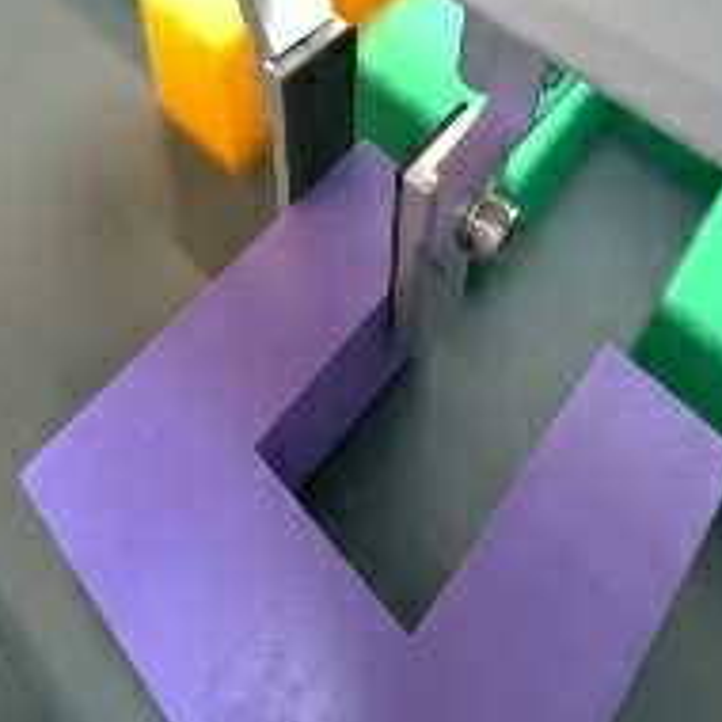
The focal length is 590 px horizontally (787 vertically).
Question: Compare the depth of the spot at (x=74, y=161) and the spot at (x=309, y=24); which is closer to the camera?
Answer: spot at (x=309, y=24)

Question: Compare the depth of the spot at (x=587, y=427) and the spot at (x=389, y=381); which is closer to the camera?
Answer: spot at (x=587, y=427)

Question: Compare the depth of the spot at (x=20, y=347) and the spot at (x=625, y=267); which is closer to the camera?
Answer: spot at (x=20, y=347)

